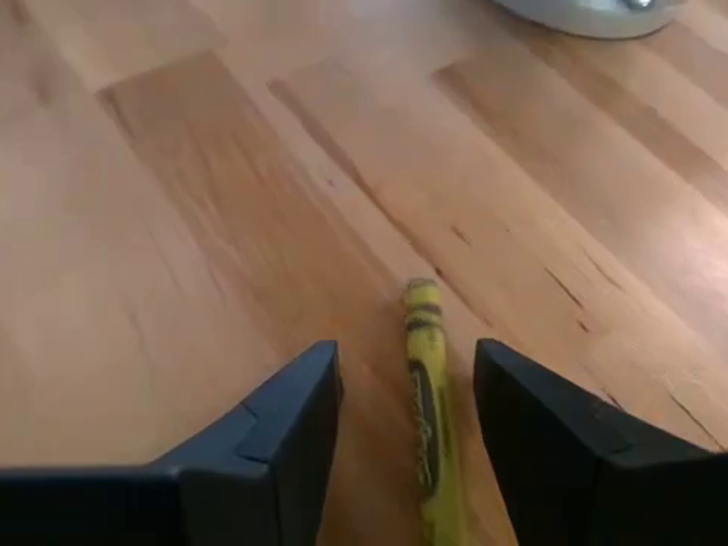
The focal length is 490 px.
### Are my fingertips within 30 mm of the yellow crayon at (425, 398)?
Yes.

